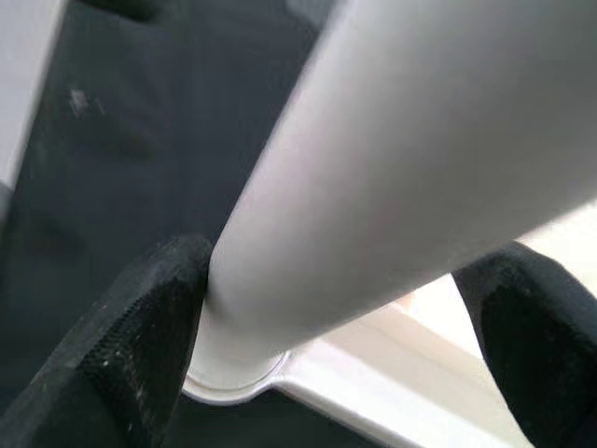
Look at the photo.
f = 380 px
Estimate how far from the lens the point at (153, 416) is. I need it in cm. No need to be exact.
7

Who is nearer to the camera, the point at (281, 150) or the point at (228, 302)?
point at (281, 150)

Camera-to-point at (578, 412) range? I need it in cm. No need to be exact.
6

